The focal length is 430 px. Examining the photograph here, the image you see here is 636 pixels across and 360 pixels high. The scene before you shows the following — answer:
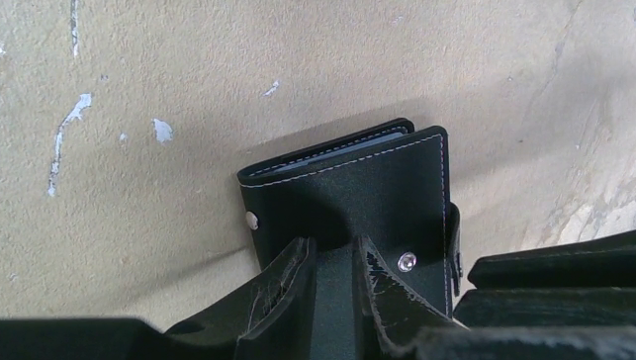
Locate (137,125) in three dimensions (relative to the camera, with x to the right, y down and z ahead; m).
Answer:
(-0.052, -0.016, 0.129)

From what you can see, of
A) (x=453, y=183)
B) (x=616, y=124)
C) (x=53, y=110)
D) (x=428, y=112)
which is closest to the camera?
(x=53, y=110)

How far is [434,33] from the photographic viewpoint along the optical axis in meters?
0.165

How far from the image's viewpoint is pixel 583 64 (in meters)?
0.214

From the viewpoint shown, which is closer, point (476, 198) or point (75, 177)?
point (75, 177)

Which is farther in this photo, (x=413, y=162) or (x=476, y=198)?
(x=476, y=198)

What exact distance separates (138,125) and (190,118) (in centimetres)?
1.5

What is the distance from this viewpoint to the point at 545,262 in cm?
13.2

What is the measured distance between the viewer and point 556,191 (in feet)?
0.785

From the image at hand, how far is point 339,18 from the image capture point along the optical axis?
14.5 cm

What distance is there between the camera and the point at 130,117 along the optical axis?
127 mm

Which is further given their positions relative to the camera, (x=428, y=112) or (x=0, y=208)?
(x=428, y=112)

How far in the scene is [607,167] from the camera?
0.258 meters

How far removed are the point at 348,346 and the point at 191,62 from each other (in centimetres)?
12.3

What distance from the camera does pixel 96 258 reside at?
0.445 ft

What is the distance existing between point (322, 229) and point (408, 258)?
41 millimetres

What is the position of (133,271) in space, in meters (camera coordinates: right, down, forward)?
(-0.059, 0.029, 0.142)

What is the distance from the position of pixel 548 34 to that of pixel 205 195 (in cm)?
17.4

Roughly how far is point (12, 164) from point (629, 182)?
340mm

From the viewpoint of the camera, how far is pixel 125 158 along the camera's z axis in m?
0.130

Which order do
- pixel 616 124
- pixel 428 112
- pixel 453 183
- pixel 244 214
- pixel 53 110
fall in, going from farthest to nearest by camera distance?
pixel 616 124 → pixel 453 183 → pixel 428 112 → pixel 244 214 → pixel 53 110

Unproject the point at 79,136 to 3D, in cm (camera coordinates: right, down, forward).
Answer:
(-6.6, -1.2, 12.3)

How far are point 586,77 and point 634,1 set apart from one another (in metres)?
0.051
